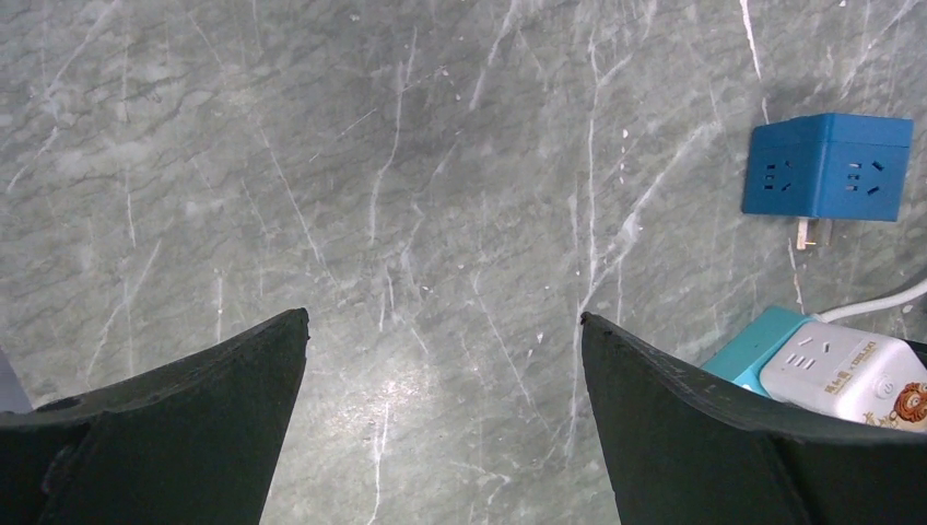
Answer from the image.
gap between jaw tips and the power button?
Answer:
26.3 cm
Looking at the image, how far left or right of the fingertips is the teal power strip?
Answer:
right by 19.0 cm
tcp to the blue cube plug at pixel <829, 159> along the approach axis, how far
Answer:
13.4 cm
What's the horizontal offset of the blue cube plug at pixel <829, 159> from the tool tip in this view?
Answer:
right by 21.2 cm
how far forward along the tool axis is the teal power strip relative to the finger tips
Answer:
6.8 cm
